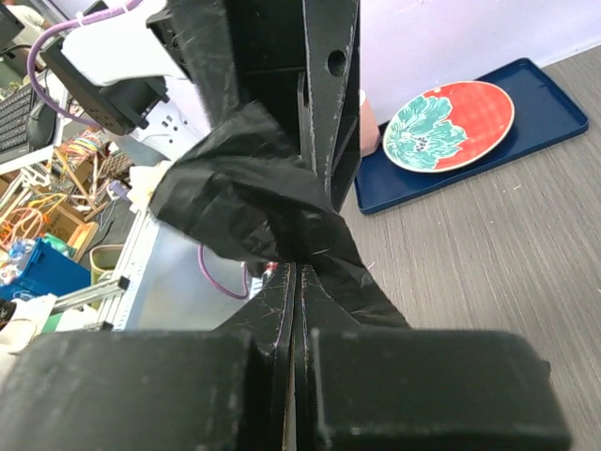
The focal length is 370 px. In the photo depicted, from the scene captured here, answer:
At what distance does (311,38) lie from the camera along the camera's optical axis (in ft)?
0.457

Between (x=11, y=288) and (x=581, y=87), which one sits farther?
(x=11, y=288)

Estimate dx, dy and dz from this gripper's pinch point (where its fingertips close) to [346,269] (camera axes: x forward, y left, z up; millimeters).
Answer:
(2, -21, 0)

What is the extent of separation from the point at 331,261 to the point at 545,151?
1.774 ft

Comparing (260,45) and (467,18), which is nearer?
(260,45)

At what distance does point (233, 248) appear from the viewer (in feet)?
0.419

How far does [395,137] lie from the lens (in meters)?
0.689

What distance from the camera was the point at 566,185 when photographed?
0.496 metres

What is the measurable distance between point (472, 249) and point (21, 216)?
3.231 metres

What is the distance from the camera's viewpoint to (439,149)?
24.76 inches

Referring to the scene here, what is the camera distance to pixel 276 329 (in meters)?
0.079

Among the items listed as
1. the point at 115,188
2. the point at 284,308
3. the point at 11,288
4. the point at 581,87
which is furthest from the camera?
the point at 115,188

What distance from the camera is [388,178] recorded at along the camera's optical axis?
0.661 meters

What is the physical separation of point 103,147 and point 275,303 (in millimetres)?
3879

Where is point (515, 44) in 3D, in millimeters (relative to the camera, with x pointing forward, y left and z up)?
(673, -394, 333)

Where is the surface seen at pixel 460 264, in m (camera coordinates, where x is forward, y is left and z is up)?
(0.507, -0.220, -0.055)

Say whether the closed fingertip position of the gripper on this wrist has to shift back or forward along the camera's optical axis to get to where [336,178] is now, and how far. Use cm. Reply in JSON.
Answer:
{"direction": "forward", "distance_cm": 3.2}

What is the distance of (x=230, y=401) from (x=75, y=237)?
11.444 feet

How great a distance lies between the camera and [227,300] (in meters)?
0.691

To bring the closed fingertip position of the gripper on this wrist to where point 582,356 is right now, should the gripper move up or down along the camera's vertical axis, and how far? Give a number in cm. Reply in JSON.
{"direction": "down", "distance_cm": 12.1}

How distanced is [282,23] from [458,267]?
44.3 centimetres

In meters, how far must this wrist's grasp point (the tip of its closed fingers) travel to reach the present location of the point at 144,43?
0.275

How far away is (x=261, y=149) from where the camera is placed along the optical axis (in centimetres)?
12.7

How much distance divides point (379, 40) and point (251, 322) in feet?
2.360

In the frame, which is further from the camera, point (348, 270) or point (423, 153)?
point (423, 153)

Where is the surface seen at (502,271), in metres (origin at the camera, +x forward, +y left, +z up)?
(0.474, -0.261, -0.060)

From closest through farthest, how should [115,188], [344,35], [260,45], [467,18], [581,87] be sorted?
[344,35] → [260,45] → [581,87] → [467,18] → [115,188]
